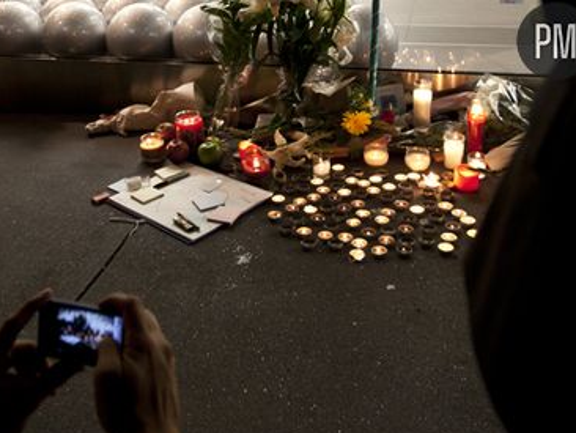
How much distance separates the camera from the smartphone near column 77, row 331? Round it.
135cm from the camera.
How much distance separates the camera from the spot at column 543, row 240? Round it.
104cm from the camera.
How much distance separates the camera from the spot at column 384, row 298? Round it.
180cm from the camera.
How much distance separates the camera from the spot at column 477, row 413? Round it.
160cm from the camera.
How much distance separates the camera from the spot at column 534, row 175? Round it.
104cm from the camera.
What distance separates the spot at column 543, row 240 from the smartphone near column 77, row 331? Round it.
Roughly 57cm in a straight line.
